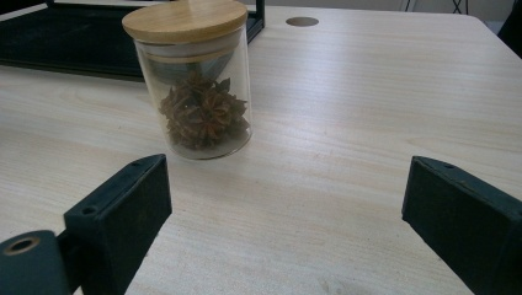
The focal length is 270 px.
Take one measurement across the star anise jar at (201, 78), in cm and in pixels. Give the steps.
True size ≈ 6.0 cm
Opposite edges: (145, 81), (247, 77)
Apparent size = √((247 - 145)² + (81 - 77)²) = 102 px
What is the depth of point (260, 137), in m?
0.199
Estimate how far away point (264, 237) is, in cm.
13.8
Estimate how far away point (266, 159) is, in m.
0.181
